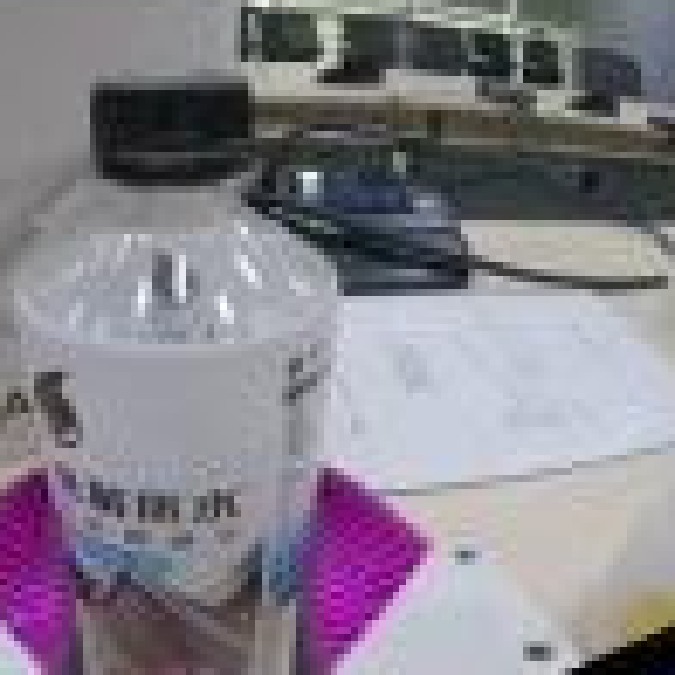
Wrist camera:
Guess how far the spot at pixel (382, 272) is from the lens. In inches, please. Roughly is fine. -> 19 inches
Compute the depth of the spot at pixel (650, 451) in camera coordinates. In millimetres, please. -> 329 millimetres
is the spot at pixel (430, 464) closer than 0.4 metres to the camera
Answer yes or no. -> Yes
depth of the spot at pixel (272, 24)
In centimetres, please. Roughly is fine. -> 441 centimetres
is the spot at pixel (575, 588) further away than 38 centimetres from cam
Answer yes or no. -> No
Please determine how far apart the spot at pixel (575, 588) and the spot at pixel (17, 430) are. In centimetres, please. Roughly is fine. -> 27 centimetres
